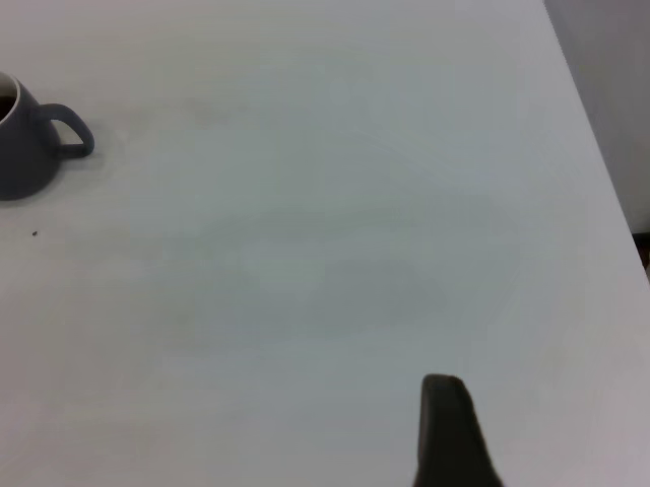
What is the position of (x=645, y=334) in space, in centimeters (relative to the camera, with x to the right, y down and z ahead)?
(26.3, 6.9, 50.4)

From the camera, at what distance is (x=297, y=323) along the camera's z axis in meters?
0.51

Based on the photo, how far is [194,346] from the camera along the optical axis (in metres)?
0.49

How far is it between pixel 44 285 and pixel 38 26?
1.049 feet

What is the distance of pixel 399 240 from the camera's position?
0.55 metres

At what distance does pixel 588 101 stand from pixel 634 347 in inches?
24.42

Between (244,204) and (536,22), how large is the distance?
15.37 inches

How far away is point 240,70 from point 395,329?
0.32 m

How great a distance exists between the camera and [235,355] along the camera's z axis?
0.49 meters

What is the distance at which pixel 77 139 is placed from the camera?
59.4 centimetres

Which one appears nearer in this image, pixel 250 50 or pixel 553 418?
pixel 553 418

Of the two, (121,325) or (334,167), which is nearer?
(121,325)

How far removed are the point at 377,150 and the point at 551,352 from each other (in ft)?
0.79

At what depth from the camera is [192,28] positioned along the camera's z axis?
675 millimetres

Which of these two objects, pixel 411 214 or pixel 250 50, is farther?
pixel 250 50

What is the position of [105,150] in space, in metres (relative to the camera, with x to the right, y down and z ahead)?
(-0.204, -0.094, 0.592)

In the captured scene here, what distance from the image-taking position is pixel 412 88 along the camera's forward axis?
24.95 inches

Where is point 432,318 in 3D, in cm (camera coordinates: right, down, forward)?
(9.3, 5.7, 50.8)

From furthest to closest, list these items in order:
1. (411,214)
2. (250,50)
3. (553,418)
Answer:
(250,50) → (411,214) → (553,418)

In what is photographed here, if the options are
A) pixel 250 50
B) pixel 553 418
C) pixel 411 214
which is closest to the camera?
pixel 553 418

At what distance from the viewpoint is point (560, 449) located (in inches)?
18.00

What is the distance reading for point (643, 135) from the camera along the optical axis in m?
1.09

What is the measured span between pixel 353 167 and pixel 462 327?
18.2 centimetres
